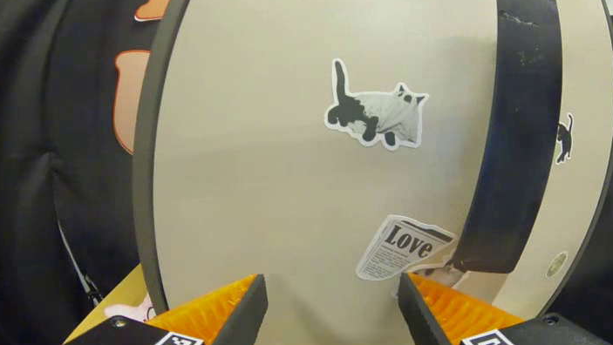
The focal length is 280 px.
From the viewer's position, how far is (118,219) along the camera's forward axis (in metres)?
0.64

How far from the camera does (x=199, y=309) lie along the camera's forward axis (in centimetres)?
10.6

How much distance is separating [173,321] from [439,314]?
0.11 meters

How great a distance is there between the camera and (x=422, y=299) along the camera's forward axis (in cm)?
11.3

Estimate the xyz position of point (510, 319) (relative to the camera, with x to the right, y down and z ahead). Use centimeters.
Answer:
(8.1, 7.4, 7.7)

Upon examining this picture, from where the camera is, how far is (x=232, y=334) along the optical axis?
0.09 m

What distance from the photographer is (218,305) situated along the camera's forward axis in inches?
4.47

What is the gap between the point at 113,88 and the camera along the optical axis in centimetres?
55.5

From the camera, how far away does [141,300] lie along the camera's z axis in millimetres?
508

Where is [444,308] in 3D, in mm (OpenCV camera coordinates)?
(59, 73, 101)

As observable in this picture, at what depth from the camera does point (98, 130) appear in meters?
0.58

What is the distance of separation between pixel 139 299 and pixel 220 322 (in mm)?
614

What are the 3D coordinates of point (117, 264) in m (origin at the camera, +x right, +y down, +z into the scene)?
(-0.593, 0.339, 0.676)

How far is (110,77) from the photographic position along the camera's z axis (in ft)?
1.79
